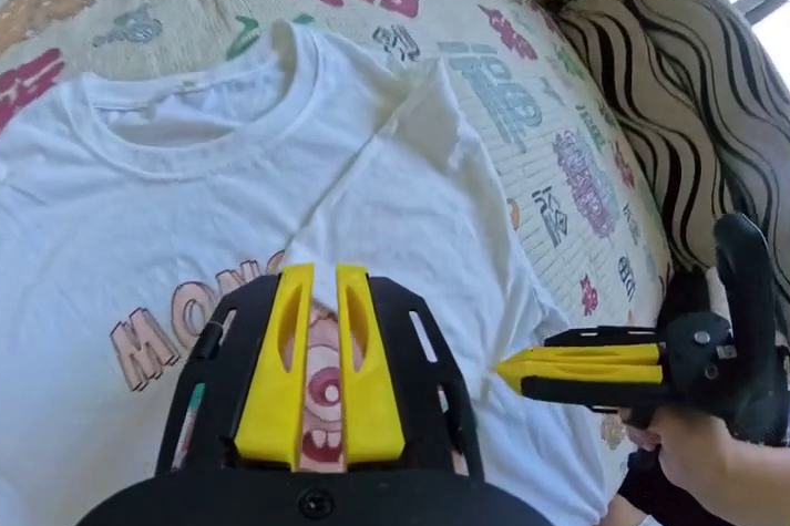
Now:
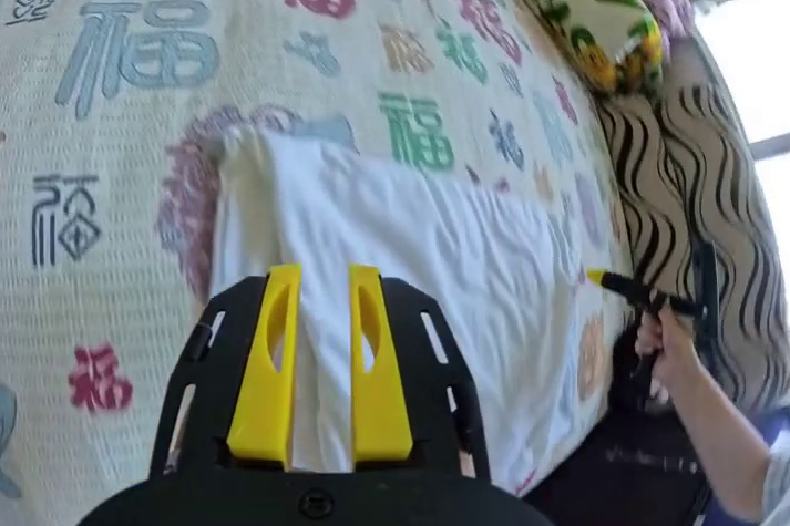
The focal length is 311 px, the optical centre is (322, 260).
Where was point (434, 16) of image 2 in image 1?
[227, 18]
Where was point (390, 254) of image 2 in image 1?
hidden
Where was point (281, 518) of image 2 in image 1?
on the gripper
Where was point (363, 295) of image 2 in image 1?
moved
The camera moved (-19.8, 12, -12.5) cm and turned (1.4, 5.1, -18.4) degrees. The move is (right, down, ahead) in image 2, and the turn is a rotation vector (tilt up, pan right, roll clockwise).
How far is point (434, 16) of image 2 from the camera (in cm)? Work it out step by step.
Match in image 1: (227, 18)
Lens distortion: too large to triangulate
Estimated depth ~ 35.7 cm
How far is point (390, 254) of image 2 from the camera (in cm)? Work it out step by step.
Match in image 1: hidden, so can't triangulate
Estimated depth ~ 26.9 cm
